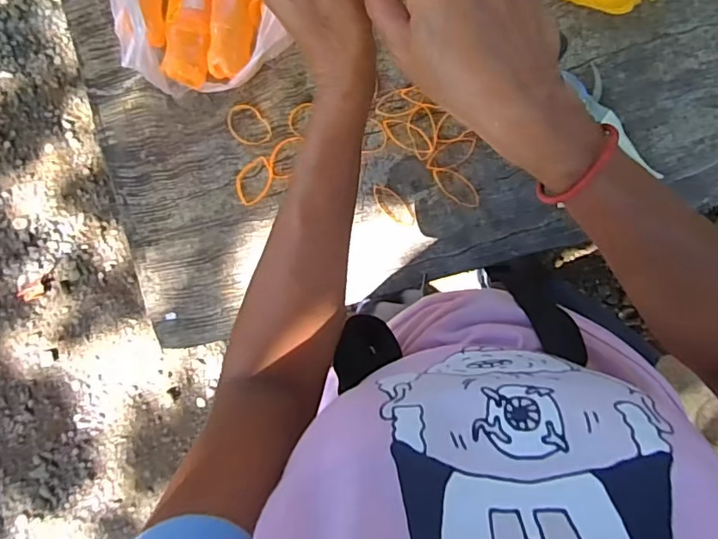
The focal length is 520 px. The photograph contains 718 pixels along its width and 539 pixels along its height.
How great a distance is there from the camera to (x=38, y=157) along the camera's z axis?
4.679ft

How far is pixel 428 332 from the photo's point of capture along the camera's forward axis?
399 millimetres

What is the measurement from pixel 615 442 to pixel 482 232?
39.6 centimetres

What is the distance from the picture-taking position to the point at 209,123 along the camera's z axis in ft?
2.06

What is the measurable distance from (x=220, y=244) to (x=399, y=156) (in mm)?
241

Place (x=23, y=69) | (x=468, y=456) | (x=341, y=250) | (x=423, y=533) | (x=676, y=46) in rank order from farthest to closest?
(x=23, y=69) > (x=676, y=46) > (x=341, y=250) > (x=468, y=456) > (x=423, y=533)

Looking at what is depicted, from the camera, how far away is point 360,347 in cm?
40.7

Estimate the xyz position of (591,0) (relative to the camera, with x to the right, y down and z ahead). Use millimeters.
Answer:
(256, -297, 531)

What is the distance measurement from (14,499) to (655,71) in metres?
1.83

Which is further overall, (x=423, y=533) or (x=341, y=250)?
(x=341, y=250)

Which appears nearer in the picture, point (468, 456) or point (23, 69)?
point (468, 456)

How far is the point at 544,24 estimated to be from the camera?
246 millimetres

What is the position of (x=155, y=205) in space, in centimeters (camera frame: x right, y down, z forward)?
(-24.9, -8.2, 64.8)

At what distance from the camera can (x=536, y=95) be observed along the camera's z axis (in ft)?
0.79

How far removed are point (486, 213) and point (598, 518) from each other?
425 mm

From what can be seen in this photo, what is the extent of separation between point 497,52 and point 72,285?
1494 millimetres

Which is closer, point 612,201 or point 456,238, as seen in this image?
point 612,201

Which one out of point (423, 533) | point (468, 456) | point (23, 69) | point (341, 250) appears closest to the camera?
point (423, 533)

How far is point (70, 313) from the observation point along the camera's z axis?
4.851 ft

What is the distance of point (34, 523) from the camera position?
155.9 cm

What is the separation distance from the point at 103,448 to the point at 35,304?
435 millimetres

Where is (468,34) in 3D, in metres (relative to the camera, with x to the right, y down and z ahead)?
(0.052, -0.111, 0.232)

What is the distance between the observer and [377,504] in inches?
8.87
